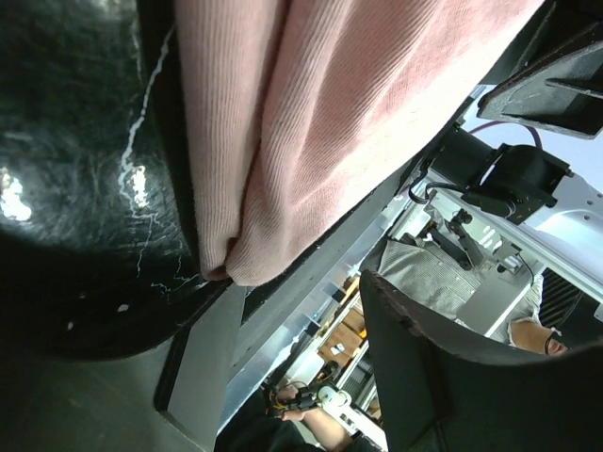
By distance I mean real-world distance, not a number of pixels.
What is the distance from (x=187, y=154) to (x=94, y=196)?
2.1 cm

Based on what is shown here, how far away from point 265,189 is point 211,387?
0.063 metres

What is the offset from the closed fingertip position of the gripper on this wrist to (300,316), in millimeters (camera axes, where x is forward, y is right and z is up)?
(336, -2, -96)

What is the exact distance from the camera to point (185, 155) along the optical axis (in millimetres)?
76

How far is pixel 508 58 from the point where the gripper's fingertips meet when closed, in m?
0.201

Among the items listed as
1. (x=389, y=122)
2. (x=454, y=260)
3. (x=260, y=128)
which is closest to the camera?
(x=260, y=128)

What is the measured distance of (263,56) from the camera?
0.061 metres

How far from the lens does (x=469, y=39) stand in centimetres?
10.2

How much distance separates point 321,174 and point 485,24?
6.3 centimetres

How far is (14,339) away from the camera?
0.068 metres

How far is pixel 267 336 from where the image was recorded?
340 mm

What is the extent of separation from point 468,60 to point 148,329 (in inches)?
4.62

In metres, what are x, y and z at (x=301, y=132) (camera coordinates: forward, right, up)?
(0.077, 0.000, 0.020)

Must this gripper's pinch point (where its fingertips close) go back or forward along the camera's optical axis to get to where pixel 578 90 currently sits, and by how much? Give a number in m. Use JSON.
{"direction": "forward", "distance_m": 0.043}

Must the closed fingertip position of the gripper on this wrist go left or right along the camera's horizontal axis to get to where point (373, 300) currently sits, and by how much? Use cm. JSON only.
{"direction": "right", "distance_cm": 2.6}

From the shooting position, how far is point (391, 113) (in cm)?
9.7

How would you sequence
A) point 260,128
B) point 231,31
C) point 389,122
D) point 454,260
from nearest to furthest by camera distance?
1. point 231,31
2. point 260,128
3. point 389,122
4. point 454,260

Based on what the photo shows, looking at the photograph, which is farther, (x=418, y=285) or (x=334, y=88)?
(x=418, y=285)

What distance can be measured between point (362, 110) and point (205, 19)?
0.140 ft

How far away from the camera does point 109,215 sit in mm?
68

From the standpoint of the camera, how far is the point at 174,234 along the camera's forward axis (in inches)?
3.65

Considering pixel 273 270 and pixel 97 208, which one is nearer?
pixel 97 208

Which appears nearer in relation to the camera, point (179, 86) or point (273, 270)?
point (179, 86)

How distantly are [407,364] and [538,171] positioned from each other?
0.432 meters

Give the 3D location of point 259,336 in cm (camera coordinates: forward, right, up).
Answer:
(30.1, -3.6, -8.8)

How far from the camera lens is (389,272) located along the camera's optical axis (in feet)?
5.118

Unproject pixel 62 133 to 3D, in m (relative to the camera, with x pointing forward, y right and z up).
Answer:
(0.050, -0.033, 0.013)
